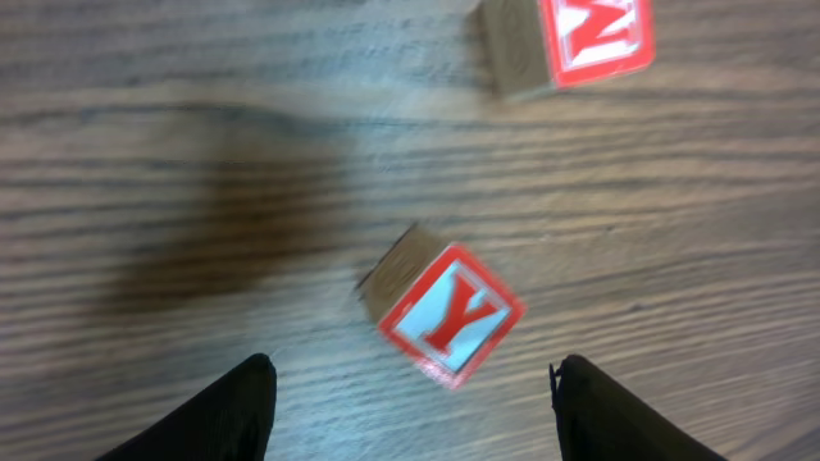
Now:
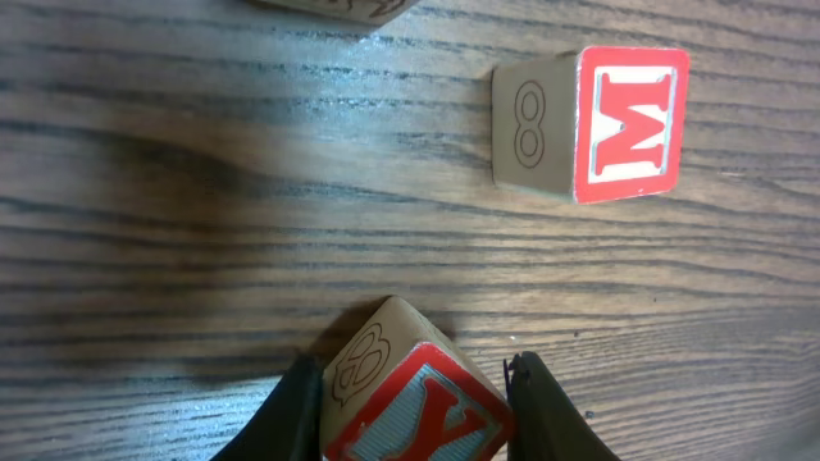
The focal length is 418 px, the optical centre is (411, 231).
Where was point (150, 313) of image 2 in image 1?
[247, 236]
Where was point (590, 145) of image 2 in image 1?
[559, 35]
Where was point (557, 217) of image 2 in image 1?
[567, 121]
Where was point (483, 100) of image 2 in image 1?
[479, 30]
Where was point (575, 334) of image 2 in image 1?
[608, 230]
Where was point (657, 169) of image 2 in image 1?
[630, 48]
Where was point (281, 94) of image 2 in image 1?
[314, 55]
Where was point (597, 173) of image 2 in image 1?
[571, 59]
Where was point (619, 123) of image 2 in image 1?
[585, 13]
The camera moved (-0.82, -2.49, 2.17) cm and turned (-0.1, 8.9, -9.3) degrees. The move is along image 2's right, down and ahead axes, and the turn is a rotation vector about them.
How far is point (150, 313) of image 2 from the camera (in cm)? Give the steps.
Match in image 1: (247, 236)
Lens distortion: small
Corrected for the turn = (247, 236) rotated by (0.1, -8.9, 9.3) degrees = (168, 201)
Parallax in y = 201 - 313 = -112 px
Pixels from centre = 201 - 231 = -30 px
Depth = (focal length * move down - pixels from centre * move ahead) / parallax = (418 * (-2.49) - (-30) * 2.17) / (-112) = (-1040.82 - (-65.1)) / (-112) = -975.72 / (-112) = 8.7 cm
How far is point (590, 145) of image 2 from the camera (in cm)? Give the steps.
Match in image 1: (559, 35)
Lens distortion: small
Corrected for the turn = (559, 35) rotated by (0.1, -8.9, 9.3) degrees = (517, 63)
Parallax in y = 63 - 145 = -82 px
Pixels from centre = 63 - 231 = -168 px
Depth = (focal length * move down - pixels from centre * move ahead) / parallax = (418 * (-2.49) - (-168) * 2.17) / (-82) = (-1040.82 - (-364.56)) / (-82) = -676.26 / (-82) = 8.2 cm
